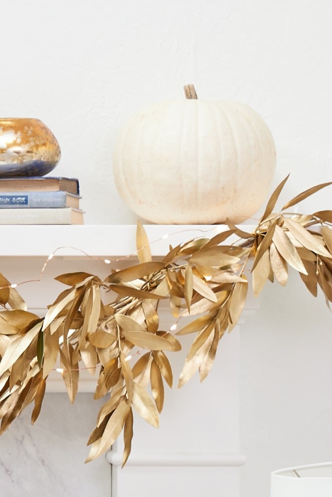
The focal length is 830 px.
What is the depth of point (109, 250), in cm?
126.2
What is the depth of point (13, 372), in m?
1.14
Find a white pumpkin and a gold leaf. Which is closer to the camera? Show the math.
White pumpkin: pixel (195, 161), depth: about 130.9 cm
Gold leaf: pixel (110, 431), depth: about 115.4 cm
Comparison: 115.4 < 130.9
Answer: gold leaf
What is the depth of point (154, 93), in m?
1.61
